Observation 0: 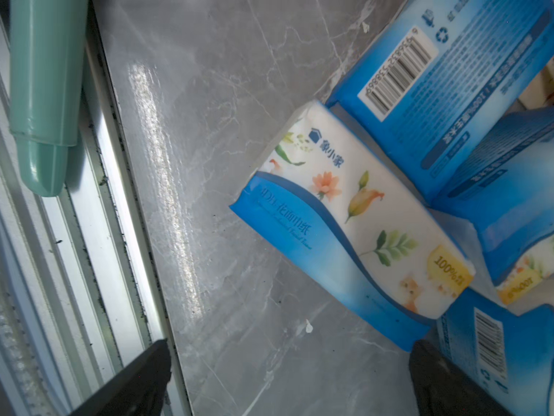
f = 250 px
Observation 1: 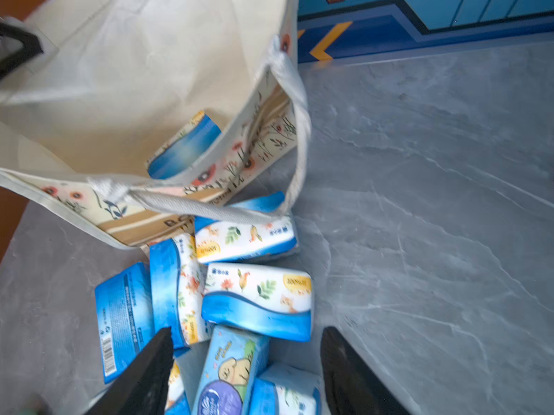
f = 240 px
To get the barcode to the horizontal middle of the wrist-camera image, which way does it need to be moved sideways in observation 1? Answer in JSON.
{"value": "right"}
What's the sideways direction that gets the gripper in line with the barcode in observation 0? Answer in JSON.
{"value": "right"}
